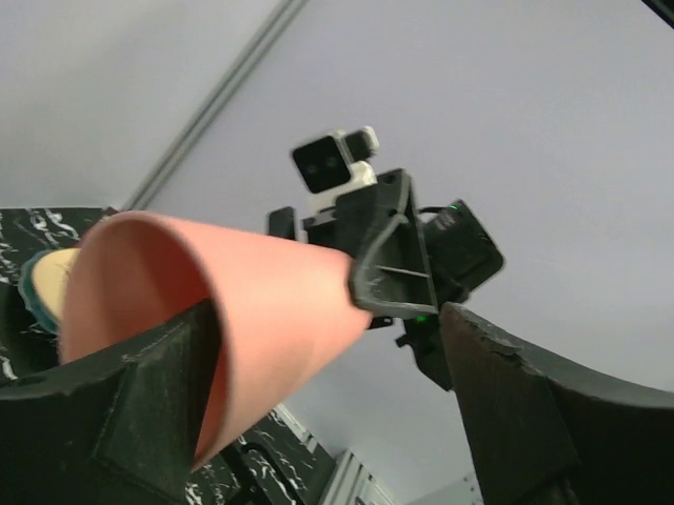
> what depth is the point at (586,121) at
A rough figure will do.
Maybe 699 millimetres.
> What is the depth value of the point at (388,354)? A rough figure will do.
845 millimetres, roughly.
> What's the distance to the point at (18,159) from the camera position? A rough figure will do.
About 629 millimetres from the camera.
> Judging from the image, how far is the point at (513,330) from the point at (18,159)? A rough figure will do.
Around 891 millimetres.
> I need the depth offset of the point at (513,330) relative to the point at (256,396), please. A rough figure will do.
Something like 648 millimetres.
> How far does the camera sit from the point at (636,273)? A rough figure will do.
That's 712 millimetres.
> i need the depth for the point at (602,441)
A rough figure will do.
I'd say 61 millimetres.
